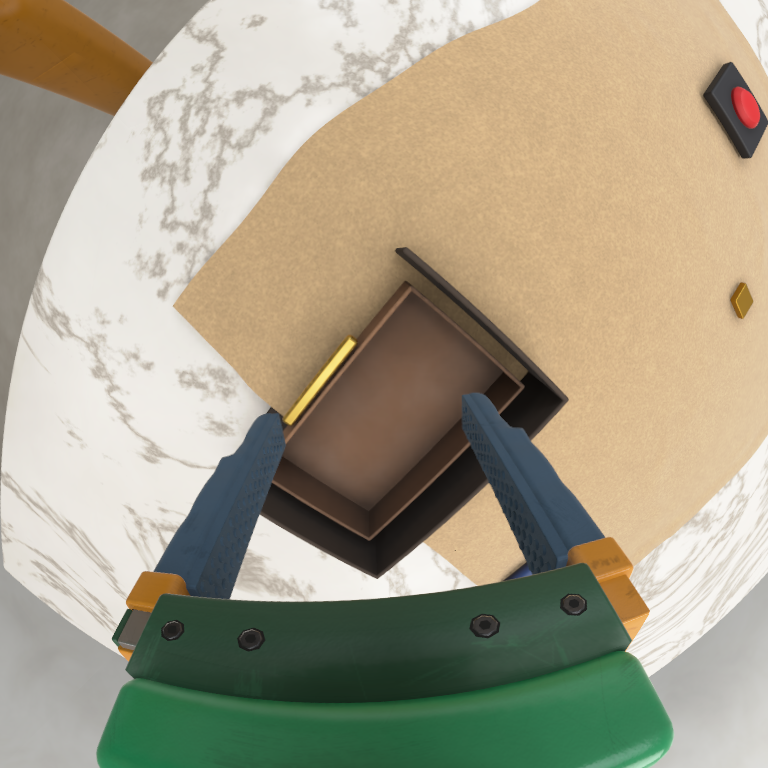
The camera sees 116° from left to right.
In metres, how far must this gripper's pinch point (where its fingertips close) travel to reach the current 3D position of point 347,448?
0.152

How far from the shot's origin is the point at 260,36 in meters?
0.200

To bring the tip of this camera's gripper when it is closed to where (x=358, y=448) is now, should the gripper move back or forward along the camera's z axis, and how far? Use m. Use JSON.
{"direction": "forward", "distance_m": 0.145}

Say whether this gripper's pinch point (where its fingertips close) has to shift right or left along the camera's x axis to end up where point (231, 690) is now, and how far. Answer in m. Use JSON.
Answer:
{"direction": "left", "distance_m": 0.017}

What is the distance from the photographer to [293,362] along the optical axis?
0.288 m

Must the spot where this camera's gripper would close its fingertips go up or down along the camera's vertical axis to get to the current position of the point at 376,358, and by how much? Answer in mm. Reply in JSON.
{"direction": "up", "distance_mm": 36}

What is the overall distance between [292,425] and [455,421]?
131 mm

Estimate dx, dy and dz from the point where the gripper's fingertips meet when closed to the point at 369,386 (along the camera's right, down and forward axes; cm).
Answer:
(-0.6, -1.5, 12.6)

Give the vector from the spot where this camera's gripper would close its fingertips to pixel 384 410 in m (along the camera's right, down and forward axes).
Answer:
(0.006, 0.005, 0.134)

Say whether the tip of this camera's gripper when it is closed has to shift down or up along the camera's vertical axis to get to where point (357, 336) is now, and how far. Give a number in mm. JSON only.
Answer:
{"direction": "up", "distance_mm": 52}

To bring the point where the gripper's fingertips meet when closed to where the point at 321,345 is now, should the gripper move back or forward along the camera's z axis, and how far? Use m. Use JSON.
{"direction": "forward", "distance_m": 0.117}

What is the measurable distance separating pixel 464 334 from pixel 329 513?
17.6 centimetres

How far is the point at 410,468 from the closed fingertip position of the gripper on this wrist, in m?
0.166

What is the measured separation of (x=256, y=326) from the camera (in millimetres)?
280

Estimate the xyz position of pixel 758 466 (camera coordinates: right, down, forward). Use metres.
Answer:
(0.589, 0.130, 0.377)

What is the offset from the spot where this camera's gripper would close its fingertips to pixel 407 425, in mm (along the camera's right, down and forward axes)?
(25, 17, 139)

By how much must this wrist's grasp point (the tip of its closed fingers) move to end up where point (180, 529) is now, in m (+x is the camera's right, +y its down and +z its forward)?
(-0.051, 0.024, -0.078)

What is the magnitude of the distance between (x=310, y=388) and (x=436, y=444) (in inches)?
4.75

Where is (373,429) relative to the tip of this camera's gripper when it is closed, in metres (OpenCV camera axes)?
(-0.003, 0.021, 0.139)

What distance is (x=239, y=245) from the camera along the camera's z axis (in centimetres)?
25.7
